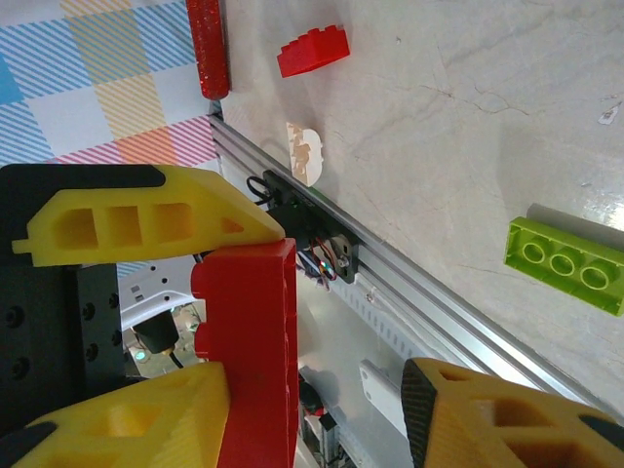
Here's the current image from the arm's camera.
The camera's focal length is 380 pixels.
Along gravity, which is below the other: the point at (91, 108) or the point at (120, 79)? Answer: The point at (120, 79) is lower.
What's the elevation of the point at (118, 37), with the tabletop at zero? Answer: Its height is 0.106 m.
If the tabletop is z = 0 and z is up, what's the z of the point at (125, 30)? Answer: It's 0.093 m up.
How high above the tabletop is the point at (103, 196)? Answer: It's 0.205 m up.
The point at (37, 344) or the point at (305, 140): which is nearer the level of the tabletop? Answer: It's the point at (305, 140).
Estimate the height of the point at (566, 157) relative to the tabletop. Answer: It's 0.000 m up.
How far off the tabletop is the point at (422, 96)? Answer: It's 0.000 m up.
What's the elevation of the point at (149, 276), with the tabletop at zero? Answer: Its height is 0.200 m.
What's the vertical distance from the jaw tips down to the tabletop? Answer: I'd estimate 0.179 m.
